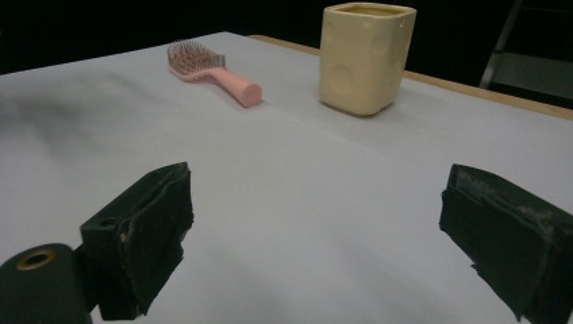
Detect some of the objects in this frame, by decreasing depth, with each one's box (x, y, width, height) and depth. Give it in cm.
1. pink hairbrush: [168, 40, 94, 68], 44.9 cm
2. yellow ceramic cup: [320, 3, 96, 113], 29.5 cm

